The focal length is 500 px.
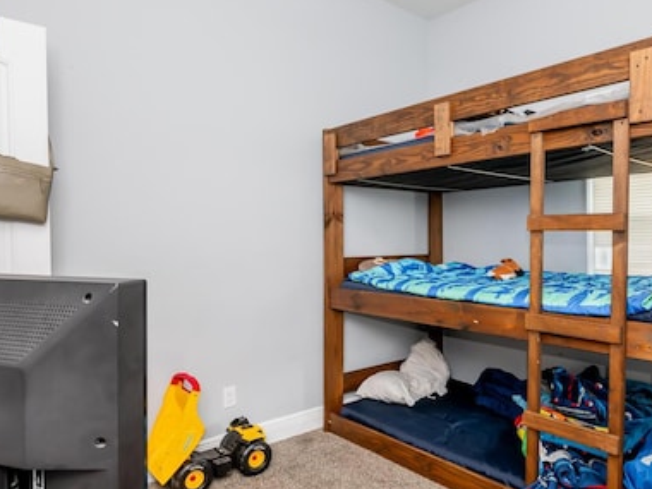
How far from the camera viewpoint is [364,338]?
10.3ft

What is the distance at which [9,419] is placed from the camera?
491 millimetres

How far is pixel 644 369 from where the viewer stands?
7.55ft

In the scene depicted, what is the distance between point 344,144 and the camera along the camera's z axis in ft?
9.01

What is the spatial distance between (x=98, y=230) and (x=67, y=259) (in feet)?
0.54

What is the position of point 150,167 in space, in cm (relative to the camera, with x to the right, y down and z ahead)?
(-77, -35, 241)

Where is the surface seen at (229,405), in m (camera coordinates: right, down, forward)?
(-0.46, 0.81, 2.62)

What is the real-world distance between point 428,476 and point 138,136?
1.99 metres

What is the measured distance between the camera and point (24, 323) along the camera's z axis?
51 cm

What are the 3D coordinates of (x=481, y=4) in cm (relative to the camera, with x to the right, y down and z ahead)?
(101, -155, 308)

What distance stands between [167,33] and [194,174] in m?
0.65

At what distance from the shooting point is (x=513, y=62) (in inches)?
113

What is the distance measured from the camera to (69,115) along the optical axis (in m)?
2.23

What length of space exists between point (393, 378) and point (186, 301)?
4.01ft

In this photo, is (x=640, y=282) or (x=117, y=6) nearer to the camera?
(x=640, y=282)

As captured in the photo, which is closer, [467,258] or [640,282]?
[640,282]

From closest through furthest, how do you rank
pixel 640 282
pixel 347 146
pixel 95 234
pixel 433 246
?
pixel 640 282, pixel 95 234, pixel 347 146, pixel 433 246

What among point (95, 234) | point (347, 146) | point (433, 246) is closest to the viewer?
point (95, 234)

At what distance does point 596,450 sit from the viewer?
62.5 inches

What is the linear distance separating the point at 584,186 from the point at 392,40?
1602 mm

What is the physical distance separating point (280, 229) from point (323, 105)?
0.78m

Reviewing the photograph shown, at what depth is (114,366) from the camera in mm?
481

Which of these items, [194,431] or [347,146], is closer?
[194,431]
